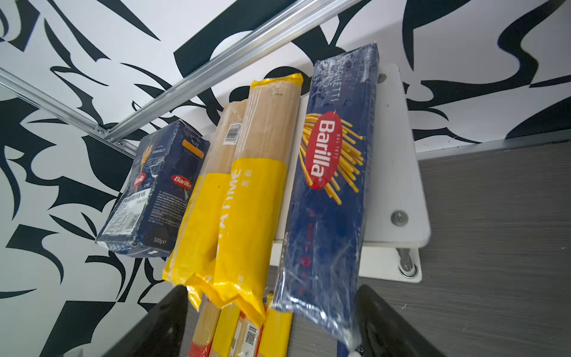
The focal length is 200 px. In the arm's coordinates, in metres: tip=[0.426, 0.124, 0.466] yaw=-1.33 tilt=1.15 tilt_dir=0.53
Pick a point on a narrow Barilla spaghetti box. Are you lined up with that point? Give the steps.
Narrow Barilla spaghetti box: at (333, 173)
Where the gripper would land if lowered vertically: (321, 302)
Gap right in the picture ≈ 0.026 m
Gap up in the picture ≈ 0.092 m
Picture right, in the arm's axes = (cos(yaw), sin(yaw)) = (cos(-1.33), sin(-1.33)) = (0.238, -0.971)
Picture up, in the arm's axes = (-sin(yaw), cos(yaw)) = (0.971, 0.238)
Move = gap right · picture right + gap up · picture up = 0.026 · (0.238, -0.971) + 0.092 · (0.971, 0.238) = (0.096, -0.003) m
Goal = tip + move = (0.426, 0.124) + (0.096, -0.003) = (0.522, 0.121) m
Distance to move = √(0.096² + (-0.003)²) = 0.096 m
Lined up (within 0.02 m)? 0.096 ≥ 0.02, so no
